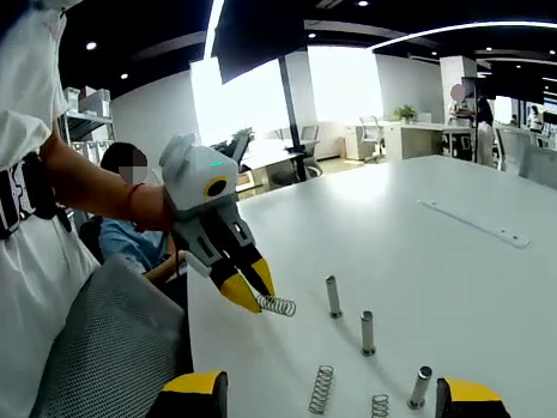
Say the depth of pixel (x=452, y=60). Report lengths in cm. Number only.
414.7

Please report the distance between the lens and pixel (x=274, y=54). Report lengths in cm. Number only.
88.6

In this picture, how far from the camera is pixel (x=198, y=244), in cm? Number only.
25.8

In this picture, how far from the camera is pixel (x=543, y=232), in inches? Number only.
12.9

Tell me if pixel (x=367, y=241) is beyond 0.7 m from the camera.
No

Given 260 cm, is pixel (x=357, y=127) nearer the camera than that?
No

